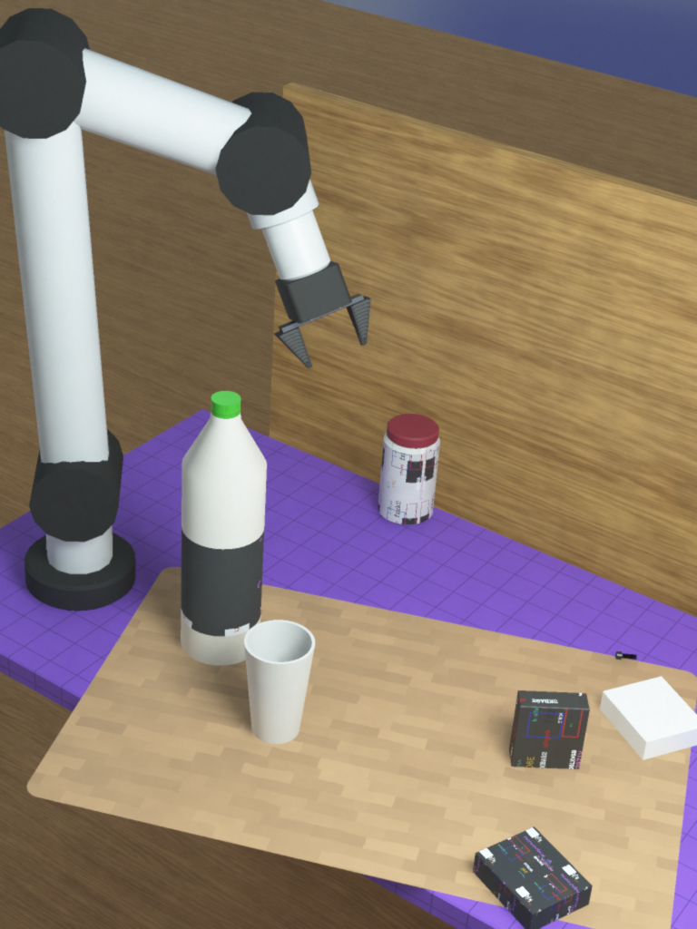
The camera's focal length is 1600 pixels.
The camera depth at the point at (518,863) is one hundred forty-nine centimetres.
The camera depth at the point at (551,448) is two hundred thirteen centimetres.
The camera depth at the box at pixel (651,717) is one hundred sixty-eight centimetres.
The camera depth at the jar at pixel (408,469) is one hundred ninety-six centimetres.
